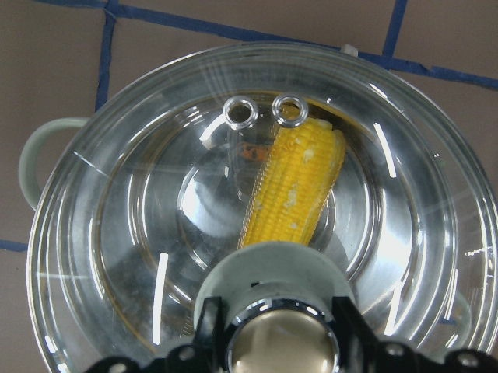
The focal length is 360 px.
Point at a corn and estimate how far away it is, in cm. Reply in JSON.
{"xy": [299, 172], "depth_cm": 24.1}
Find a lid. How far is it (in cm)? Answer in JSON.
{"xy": [151, 186], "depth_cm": 25.8}
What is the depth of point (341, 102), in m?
0.21
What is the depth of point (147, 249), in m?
0.27
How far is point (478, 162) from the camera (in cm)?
19.5
